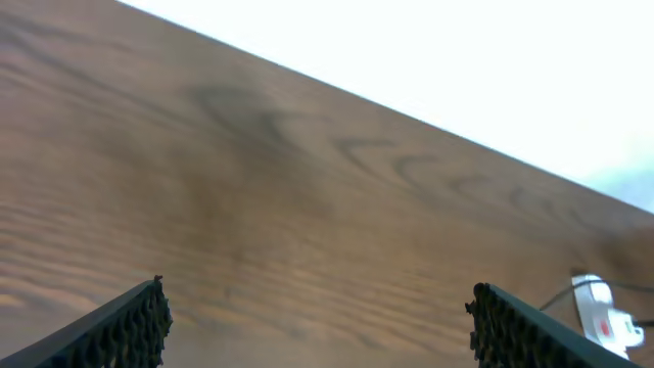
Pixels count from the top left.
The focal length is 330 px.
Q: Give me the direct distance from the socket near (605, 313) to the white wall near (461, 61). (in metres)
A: 0.434 m
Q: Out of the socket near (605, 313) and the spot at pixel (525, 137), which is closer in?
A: the socket near (605, 313)
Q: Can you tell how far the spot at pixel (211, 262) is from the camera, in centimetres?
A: 33.5 cm
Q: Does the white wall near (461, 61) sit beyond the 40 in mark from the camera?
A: no
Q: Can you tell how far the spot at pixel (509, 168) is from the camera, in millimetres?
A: 611 mm
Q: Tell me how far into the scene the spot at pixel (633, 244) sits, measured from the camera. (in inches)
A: 27.3 in
